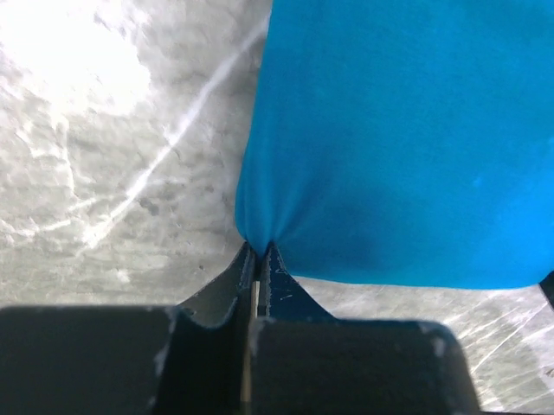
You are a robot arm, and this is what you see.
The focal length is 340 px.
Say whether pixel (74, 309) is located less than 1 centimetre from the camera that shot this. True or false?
false

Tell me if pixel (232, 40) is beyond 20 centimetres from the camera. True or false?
false

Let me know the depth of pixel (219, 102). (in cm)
11.2 centimetres

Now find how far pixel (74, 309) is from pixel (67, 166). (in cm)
10.1 centimetres

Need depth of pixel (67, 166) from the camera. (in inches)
4.6 inches

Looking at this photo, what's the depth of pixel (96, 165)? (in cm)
11.8 centimetres

